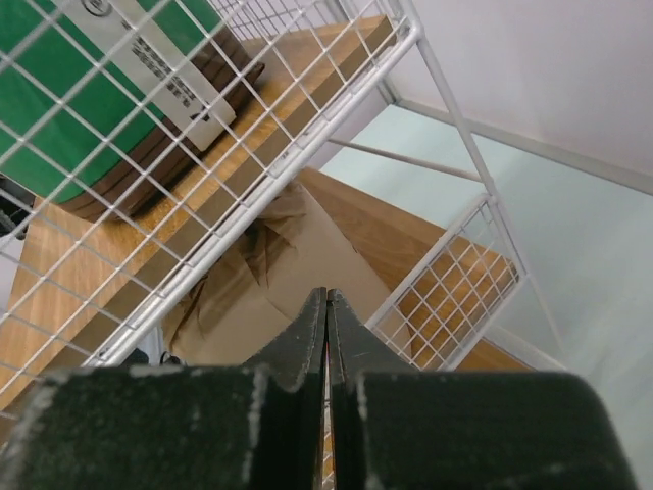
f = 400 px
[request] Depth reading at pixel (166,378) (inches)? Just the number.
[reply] 1.3
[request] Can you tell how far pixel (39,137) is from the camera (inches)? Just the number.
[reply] 5.3
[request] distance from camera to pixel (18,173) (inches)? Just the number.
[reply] 5.8
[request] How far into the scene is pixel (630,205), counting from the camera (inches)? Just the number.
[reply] 18.8
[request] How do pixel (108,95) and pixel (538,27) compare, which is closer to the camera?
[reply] pixel (108,95)
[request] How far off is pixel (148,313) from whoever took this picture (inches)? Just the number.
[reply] 4.9
